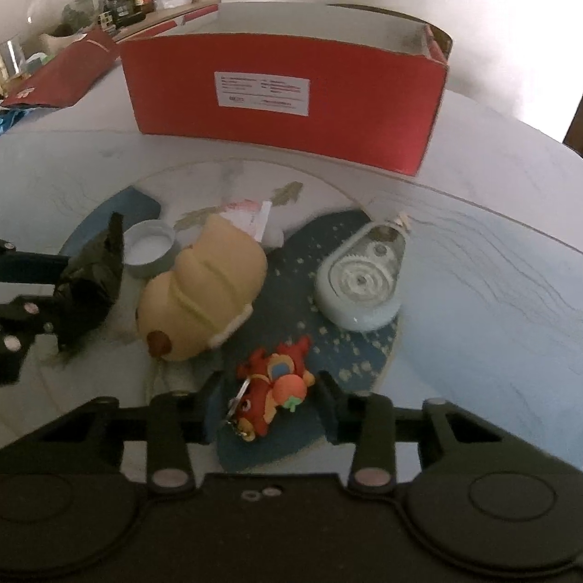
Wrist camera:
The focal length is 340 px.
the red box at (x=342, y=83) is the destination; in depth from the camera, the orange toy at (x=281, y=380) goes farther
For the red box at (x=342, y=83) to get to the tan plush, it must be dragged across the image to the left.
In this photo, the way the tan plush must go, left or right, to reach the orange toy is right.
